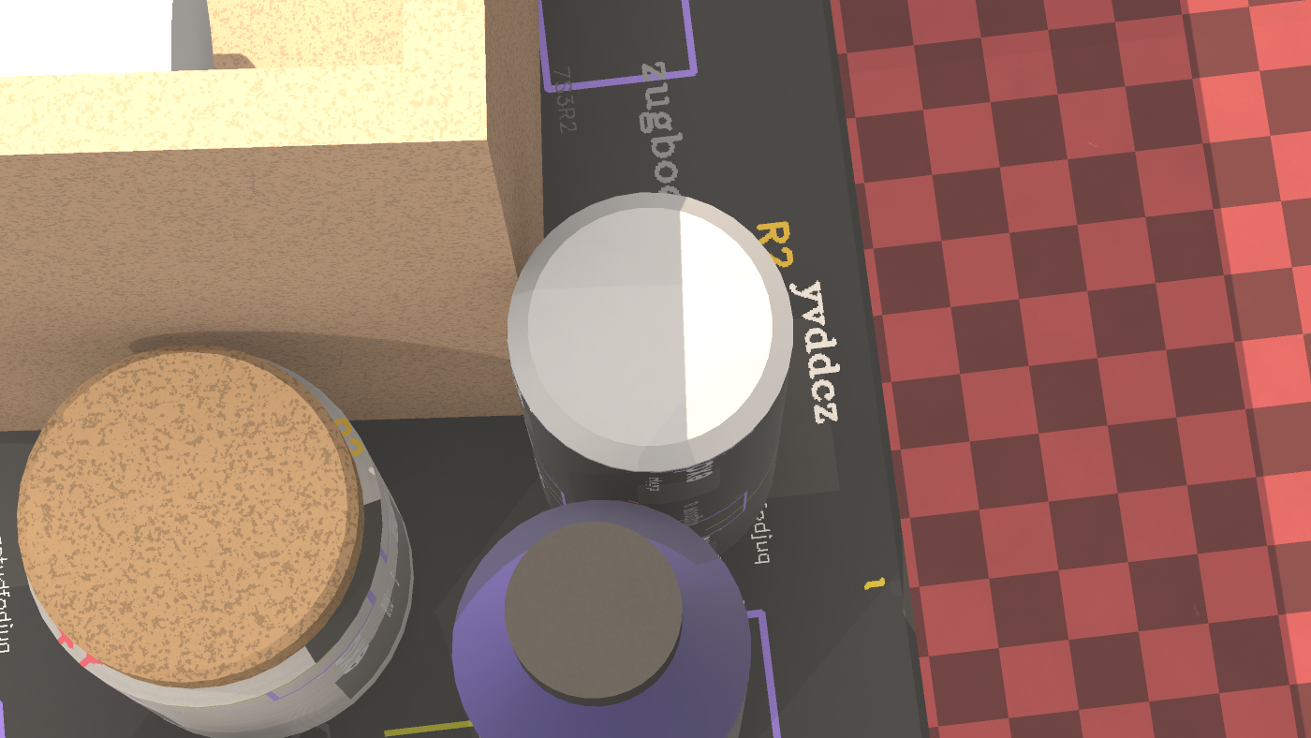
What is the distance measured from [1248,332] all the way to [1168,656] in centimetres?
16.9

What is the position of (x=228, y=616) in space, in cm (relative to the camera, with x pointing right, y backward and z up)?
(-8.2, -60.0, -4.7)

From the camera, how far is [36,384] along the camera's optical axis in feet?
2.170

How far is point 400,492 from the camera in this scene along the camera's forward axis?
27.77 inches

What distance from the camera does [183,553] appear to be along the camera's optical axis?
603 mm

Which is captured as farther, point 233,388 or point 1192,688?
point 1192,688

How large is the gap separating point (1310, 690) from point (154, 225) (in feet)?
3.567

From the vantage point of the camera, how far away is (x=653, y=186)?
2.361 feet

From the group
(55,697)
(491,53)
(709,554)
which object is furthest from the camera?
(55,697)

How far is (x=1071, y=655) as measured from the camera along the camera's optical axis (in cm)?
153.5

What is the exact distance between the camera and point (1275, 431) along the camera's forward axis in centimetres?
155.8

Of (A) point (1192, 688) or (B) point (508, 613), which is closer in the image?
(B) point (508, 613)

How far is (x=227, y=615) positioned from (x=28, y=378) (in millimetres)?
87

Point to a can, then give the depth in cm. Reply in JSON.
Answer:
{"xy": [654, 361], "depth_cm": 57.4}

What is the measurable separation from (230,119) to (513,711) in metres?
0.126

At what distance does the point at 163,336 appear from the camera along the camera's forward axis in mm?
621

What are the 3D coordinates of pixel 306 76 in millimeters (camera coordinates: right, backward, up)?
(-55, -496, 46)

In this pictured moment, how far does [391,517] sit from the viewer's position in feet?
2.130
